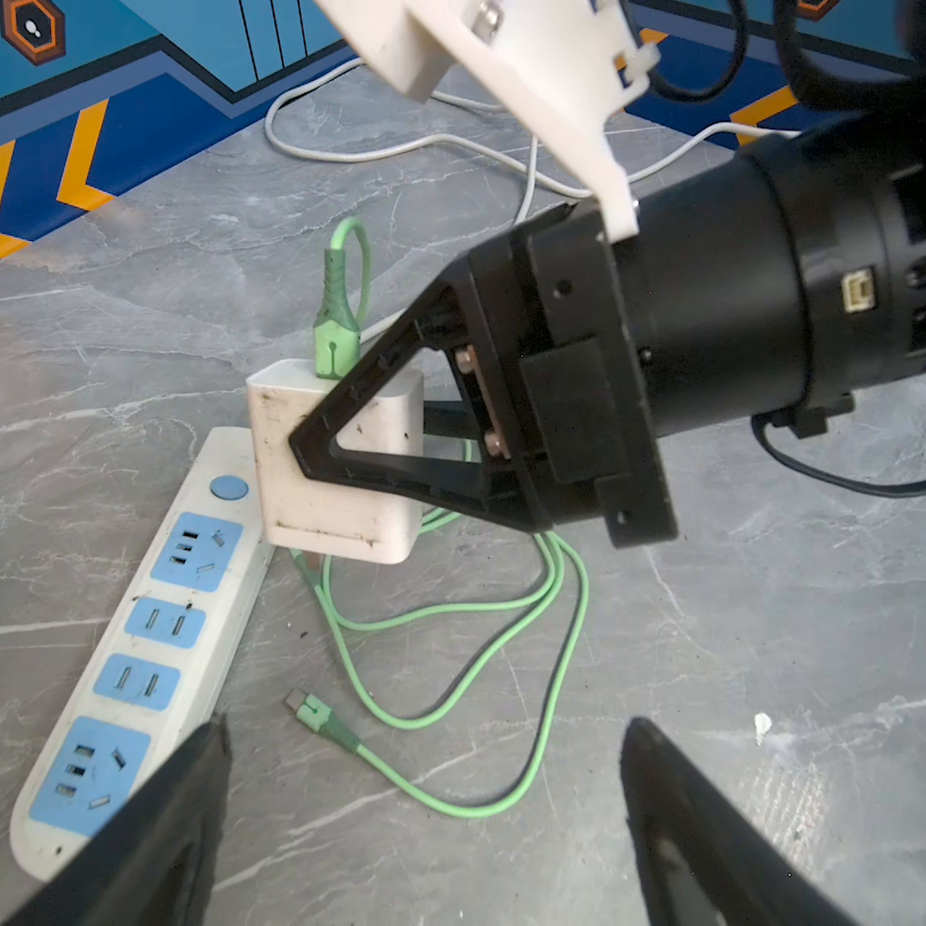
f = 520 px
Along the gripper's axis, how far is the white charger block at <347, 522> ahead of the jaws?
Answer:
Roughly 8.2 centimeters
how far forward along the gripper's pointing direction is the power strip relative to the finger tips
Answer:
Roughly 8.9 centimeters
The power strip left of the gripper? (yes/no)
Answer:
Yes
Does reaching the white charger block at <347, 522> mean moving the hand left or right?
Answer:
Left
